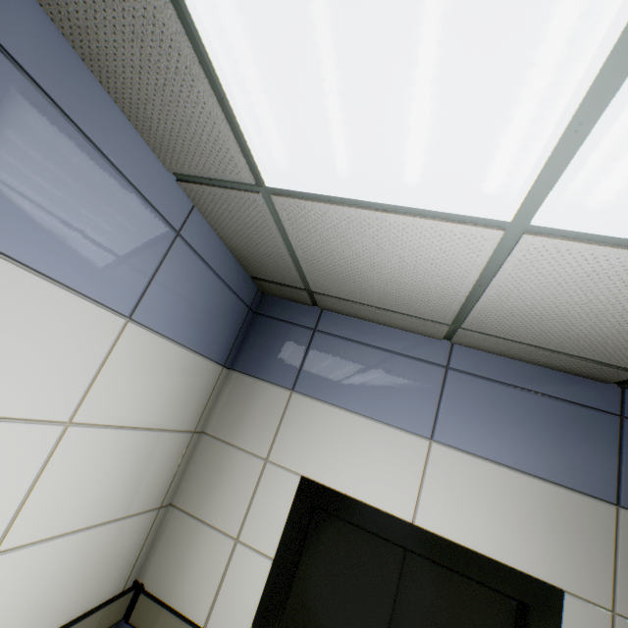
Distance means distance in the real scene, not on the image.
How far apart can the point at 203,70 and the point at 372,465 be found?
217 centimetres

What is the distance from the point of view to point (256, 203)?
149 centimetres

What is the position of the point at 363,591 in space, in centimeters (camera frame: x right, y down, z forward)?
(30, 167, 189)

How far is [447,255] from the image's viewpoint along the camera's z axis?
4.42 ft

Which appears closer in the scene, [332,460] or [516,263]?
[516,263]

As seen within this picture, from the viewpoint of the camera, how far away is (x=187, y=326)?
190 centimetres

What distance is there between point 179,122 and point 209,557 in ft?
8.02

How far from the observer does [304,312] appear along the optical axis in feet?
8.39

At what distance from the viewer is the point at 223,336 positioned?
7.52 feet

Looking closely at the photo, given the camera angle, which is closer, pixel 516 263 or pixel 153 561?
pixel 516 263

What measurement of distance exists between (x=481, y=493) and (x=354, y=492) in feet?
2.48

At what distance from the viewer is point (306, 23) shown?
0.74 m

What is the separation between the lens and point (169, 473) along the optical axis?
2100mm

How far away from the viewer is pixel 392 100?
2.72 feet

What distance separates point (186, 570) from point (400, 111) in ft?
8.87

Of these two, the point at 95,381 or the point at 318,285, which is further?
the point at 318,285

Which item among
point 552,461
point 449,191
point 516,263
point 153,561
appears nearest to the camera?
point 449,191

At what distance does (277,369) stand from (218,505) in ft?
3.25

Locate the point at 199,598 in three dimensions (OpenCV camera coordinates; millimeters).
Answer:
(-710, 1763, 1949)

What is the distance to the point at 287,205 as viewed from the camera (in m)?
1.41

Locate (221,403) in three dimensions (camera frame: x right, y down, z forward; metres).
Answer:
(-0.71, 0.69, 2.40)

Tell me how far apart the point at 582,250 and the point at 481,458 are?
142 centimetres

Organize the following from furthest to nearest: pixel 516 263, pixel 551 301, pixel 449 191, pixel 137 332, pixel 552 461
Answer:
pixel 552 461
pixel 137 332
pixel 551 301
pixel 516 263
pixel 449 191
